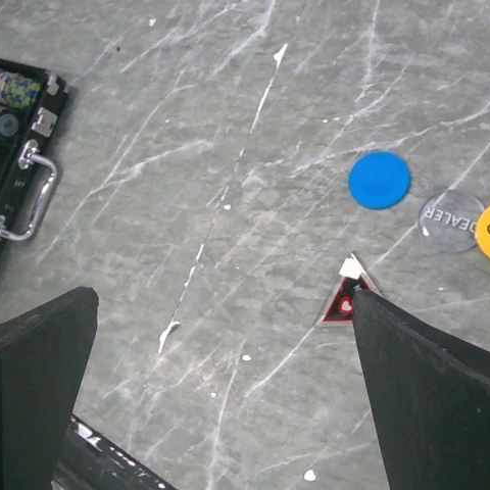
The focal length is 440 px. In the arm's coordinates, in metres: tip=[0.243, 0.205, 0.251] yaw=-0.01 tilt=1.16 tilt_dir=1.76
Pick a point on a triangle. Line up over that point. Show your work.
Triangle: pixel (337, 306)
Going straight down, the gripper lands at: (351, 331)
Error right in the picture ≈ -0.010 m
Error up in the picture ≈ 0.020 m
Picture right, in the arm's axes = (cos(yaw), sin(yaw)) = (cos(-0.01), sin(-0.01)) = (1.000, -0.010)
Picture up, in the arm's axes = (-sin(yaw), cos(yaw)) = (0.010, 1.000)
Move = error right × picture right + error up × picture up = -0.010 × (1.000, -0.010) + 0.020 × (0.010, 1.000) = (-0.010, 0.020) m
Goal = tip + move = (0.243, 0.205) + (-0.010, 0.020) = (0.233, 0.225) m
Distance to move = √((-0.010)² + 0.020²) = 0.022 m
Already lined up (within 0.02 m)? 0.022 ≥ 0.02, so no
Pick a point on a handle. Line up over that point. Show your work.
Handle: pixel (0, 234)
Going straight down, the gripper lands at: (351, 331)
Error right in the picture ≈ -0.384 m
Error up in the picture ≈ 0.112 m
Picture right, in the arm's axes = (cos(yaw), sin(yaw)) = (cos(-0.01), sin(-0.01)) = (1.000, -0.010)
Picture up, in the arm's axes = (-sin(yaw), cos(yaw)) = (0.010, 1.000)
Move = error right × picture right + error up × picture up = -0.384 × (1.000, -0.010) + 0.112 × (0.010, 1.000) = (-0.383, 0.116) m
Goal = tip + move = (0.243, 0.205) + (-0.383, 0.116) = (-0.140, 0.321) m
Distance to move = √((-0.383)² + 0.116²) = 0.400 m
Already lined up (within 0.02 m)? 0.400 ≥ 0.02, so no
